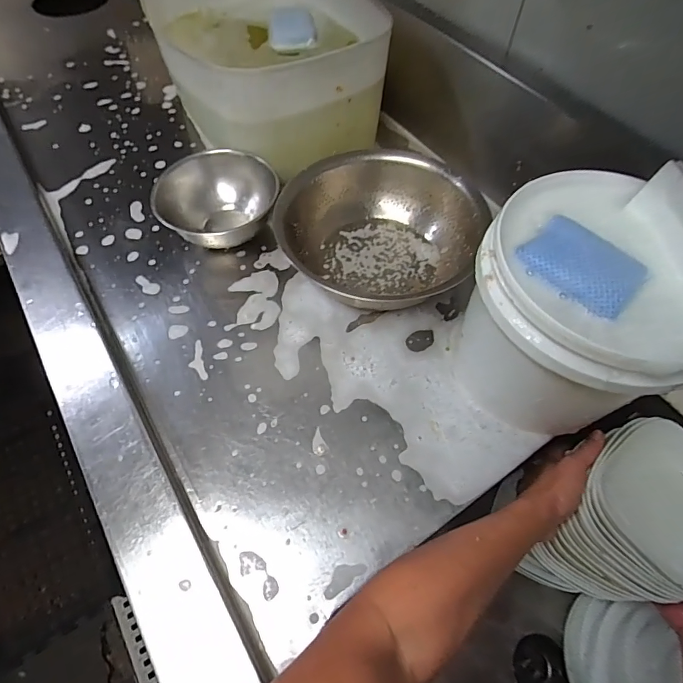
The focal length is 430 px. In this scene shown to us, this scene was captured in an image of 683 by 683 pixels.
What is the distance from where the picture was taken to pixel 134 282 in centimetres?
59.9

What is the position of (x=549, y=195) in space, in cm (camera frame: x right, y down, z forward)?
(19.5, -13.7, 40.2)

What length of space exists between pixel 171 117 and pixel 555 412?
804 millimetres

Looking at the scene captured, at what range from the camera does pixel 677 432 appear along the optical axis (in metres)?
0.50

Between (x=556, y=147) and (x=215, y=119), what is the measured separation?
0.56 m

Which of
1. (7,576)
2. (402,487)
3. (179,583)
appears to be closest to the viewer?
(179,583)

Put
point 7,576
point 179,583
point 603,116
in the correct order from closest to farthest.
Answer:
point 179,583 → point 603,116 → point 7,576

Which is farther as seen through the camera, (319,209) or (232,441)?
(319,209)

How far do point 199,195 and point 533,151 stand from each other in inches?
22.47

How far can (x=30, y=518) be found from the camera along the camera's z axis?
121.1 cm

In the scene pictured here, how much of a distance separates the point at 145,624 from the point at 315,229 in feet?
1.61

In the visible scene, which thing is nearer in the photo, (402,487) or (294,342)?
(402,487)

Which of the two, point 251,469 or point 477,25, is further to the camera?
point 477,25

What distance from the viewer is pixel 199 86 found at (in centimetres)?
62.6

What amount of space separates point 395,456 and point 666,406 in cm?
36.1

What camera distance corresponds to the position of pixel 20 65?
89.5 cm

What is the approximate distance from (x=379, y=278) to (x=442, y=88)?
1.152 feet

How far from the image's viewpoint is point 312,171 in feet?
1.94

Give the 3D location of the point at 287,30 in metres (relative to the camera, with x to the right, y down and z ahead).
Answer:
(-0.088, -0.506, 0.698)

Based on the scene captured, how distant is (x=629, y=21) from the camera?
25.17 inches

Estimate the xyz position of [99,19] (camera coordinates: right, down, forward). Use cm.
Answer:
(-55.2, -73.6, 98.0)

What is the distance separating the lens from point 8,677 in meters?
1.03

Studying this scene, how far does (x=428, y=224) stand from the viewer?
62.8cm
